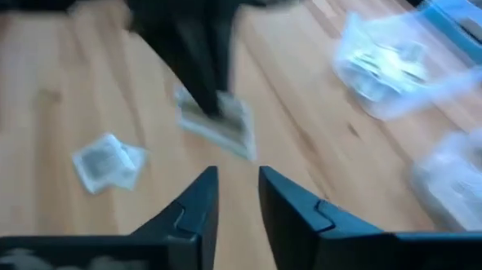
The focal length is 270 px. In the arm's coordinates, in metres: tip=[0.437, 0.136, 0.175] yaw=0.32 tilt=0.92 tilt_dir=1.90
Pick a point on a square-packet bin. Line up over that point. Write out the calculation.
Square-packet bin: at (408, 58)
Where the gripper would land: (232, 251)
Error right in the picture ≈ 0.279 m
Error up in the picture ≈ 0.272 m
Picture right, in the arm's axes = (cos(yaw), sin(yaw)) = (cos(0.32), sin(0.32)) = (0.949, 0.315)
Picture up, in the arm's axes = (-sin(yaw), cos(yaw)) = (-0.315, 0.949)
Move = error right × picture right + error up × picture up = 0.279 × (0.949, 0.315) + 0.272 × (-0.315, 0.949) = (0.179, 0.346) m
Target = tip + move = (0.437, 0.136) + (0.179, 0.346) = (0.616, 0.482) m
Distance to move = √(0.179² + 0.346²) = 0.390 m
Lined up before moving (within 0.02 m)? 0.390 ≥ 0.02, so no
